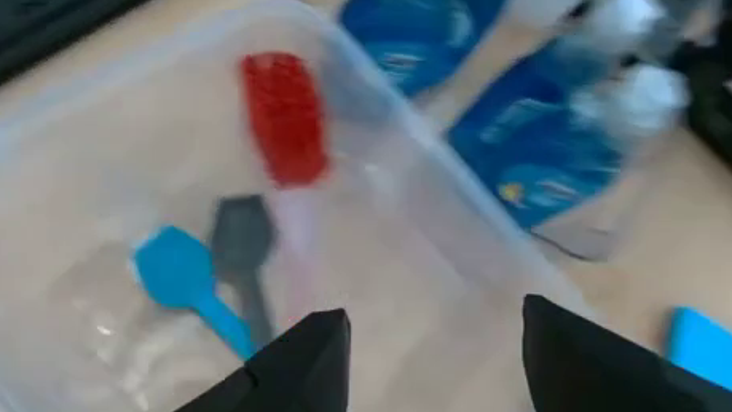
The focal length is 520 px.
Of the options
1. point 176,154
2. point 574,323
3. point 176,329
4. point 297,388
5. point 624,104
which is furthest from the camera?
point 176,154

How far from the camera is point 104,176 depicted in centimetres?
32.3

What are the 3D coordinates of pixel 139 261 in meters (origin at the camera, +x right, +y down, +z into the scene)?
(-0.124, 0.030, 0.285)

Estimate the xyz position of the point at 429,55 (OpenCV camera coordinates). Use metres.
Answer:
(0.041, -0.095, 0.330)

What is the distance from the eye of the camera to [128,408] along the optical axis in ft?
0.924

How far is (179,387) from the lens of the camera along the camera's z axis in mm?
293

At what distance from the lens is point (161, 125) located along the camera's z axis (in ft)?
1.134

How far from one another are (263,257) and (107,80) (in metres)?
0.160

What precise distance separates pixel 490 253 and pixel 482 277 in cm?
2.1

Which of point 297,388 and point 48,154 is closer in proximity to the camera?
point 297,388

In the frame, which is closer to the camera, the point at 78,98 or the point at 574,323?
the point at 574,323

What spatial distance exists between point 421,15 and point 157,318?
232 millimetres

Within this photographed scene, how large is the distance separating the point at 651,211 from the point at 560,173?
19.1 cm

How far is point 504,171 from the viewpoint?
35.0 cm

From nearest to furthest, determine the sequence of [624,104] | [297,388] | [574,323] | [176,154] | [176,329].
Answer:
[297,388] → [574,323] → [624,104] → [176,329] → [176,154]

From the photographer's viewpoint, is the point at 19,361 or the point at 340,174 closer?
the point at 19,361

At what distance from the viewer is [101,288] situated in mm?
300

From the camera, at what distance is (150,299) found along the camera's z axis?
0.305 meters

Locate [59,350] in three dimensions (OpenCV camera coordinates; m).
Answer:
(-0.167, 0.079, 0.282)

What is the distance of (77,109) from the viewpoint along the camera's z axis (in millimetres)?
333

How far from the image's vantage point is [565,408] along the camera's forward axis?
8.2cm

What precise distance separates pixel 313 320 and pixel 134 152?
281 mm

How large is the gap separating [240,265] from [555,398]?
0.244 metres
